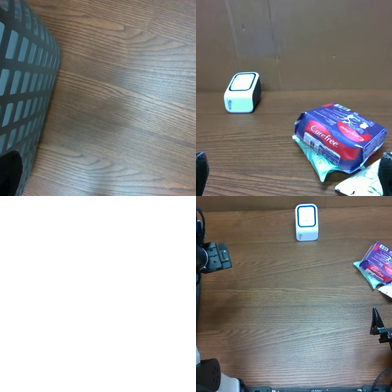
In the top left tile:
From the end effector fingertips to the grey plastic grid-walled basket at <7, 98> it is 140 mm.
